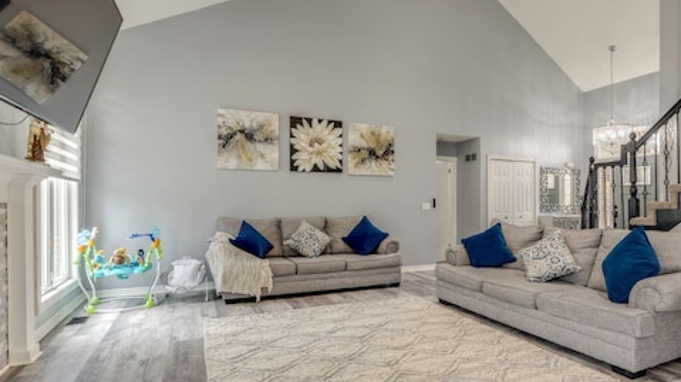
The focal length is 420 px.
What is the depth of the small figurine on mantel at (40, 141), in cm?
314.3
